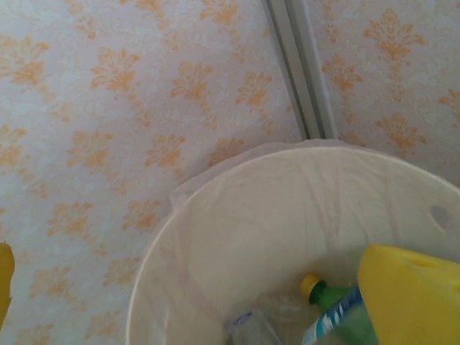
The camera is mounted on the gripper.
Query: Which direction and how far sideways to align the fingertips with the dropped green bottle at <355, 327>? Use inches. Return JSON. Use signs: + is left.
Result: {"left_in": -6.9}
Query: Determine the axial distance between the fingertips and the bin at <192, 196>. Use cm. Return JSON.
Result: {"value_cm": 20.2}
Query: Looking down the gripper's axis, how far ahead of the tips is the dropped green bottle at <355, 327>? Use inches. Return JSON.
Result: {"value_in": 6.3}
